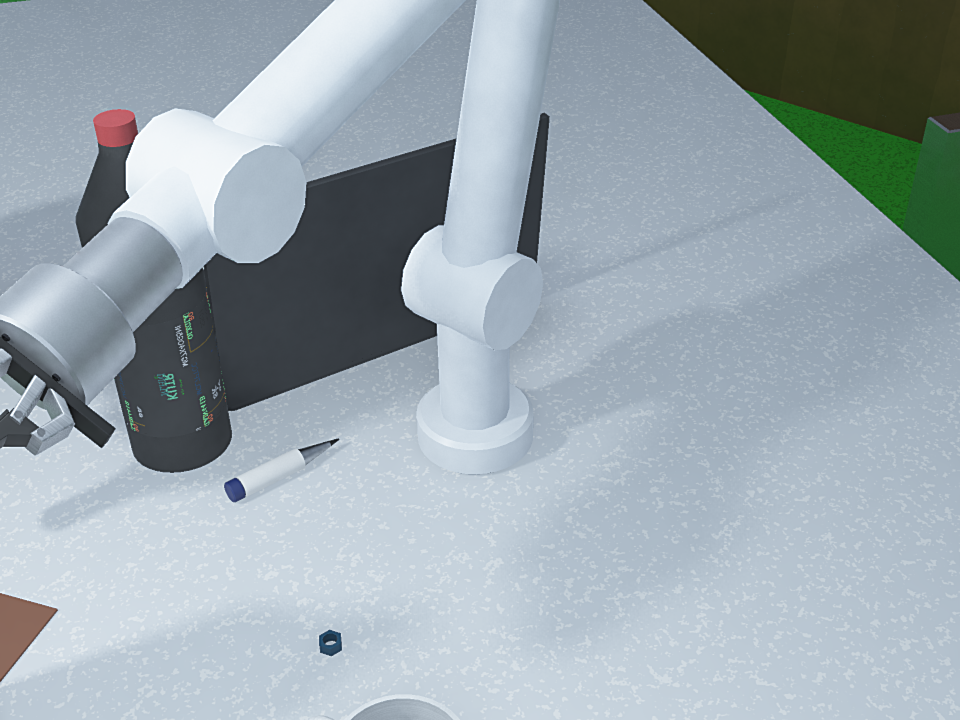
- Compute the depth of the marker at <273, 471> in camera coordinates. Use centimetres. Roughly is fine. Just the number.
= 101
- The nut at <327, 638> is how far from the camera? Use centimetres. Roughly is fine. Just the number.
= 88
- Is the surface at <250, 417> out past 200 cm from the camera? Reply YES or NO.
= NO
